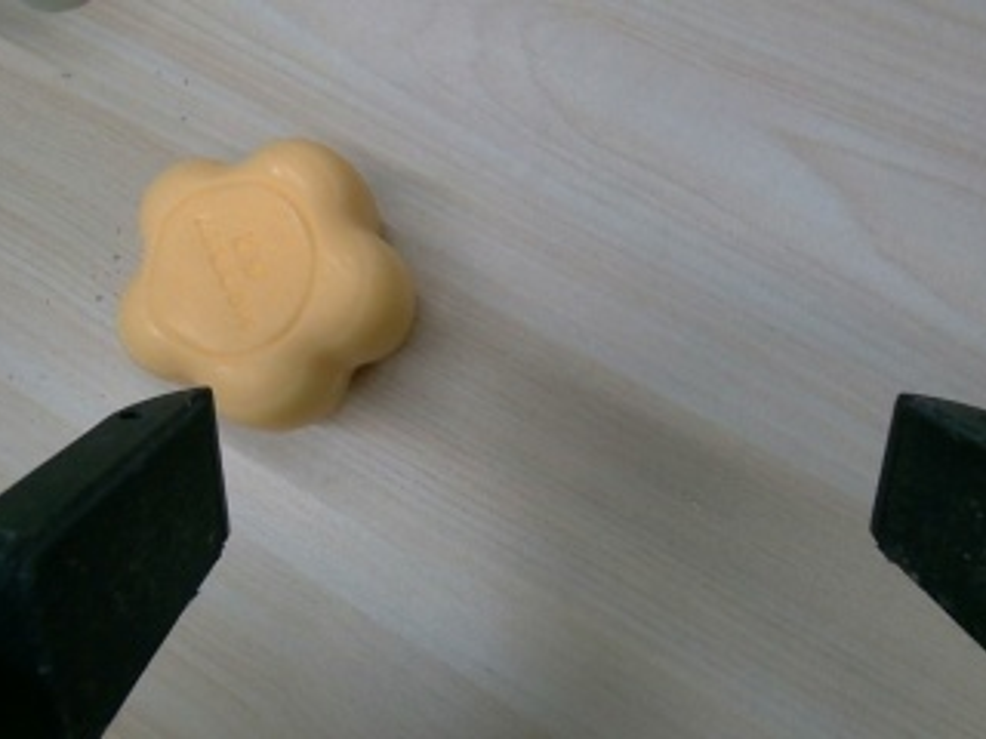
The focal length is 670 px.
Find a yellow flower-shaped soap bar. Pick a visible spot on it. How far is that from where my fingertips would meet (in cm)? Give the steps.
Where the fingertips would meet: pixel (538, 408), depth ≈ 11.2 cm
Yellow flower-shaped soap bar: pixel (266, 306), depth ≈ 13.7 cm
Ahead = object depth − fingertip depth = 13.7 − 11.2 = 2.5 cm
Right of the fingertips ≈ -5.4 cm
Down from the fingertips ≈ -1.9 cm
Total distance = √(ahead² + right² + down²) = √(2.5² + (-5.4)² + (-1.9)²) = 6.2 cm
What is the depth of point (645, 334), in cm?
15.9
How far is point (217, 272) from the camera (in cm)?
13.9
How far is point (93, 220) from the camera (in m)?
0.185
